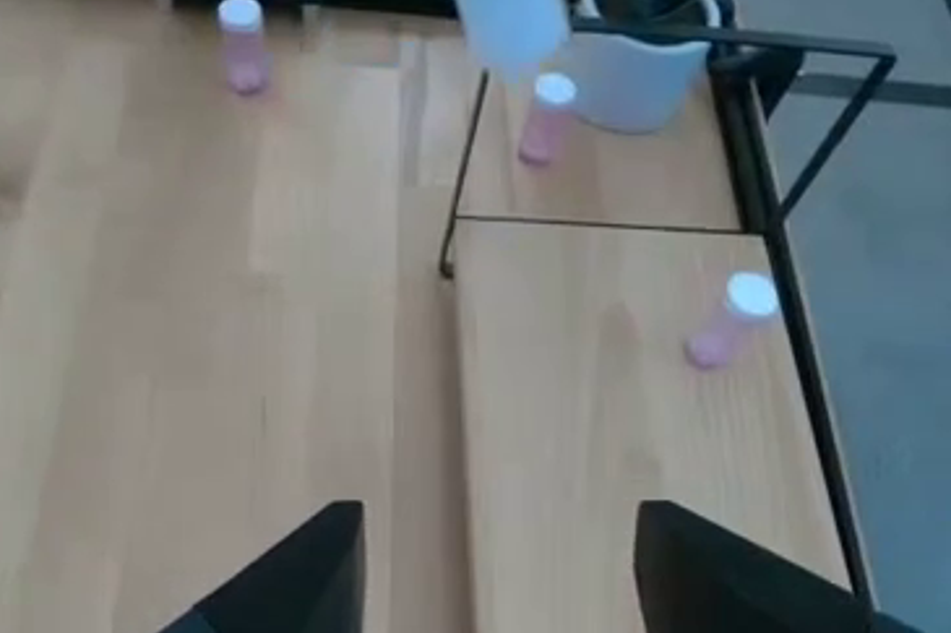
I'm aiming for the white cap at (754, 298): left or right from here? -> right
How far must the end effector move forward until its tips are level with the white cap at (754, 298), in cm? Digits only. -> 32.4
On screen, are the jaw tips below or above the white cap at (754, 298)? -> below
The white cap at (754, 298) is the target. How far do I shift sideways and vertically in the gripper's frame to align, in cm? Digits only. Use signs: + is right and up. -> (16.6, -4.9)
